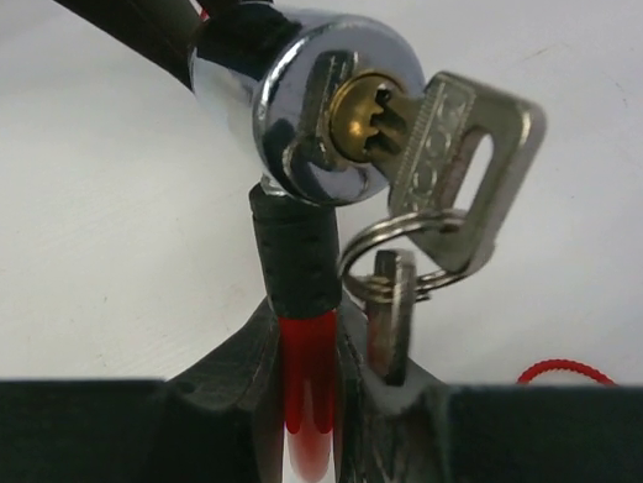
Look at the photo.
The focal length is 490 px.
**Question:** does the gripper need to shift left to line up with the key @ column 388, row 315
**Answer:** No.

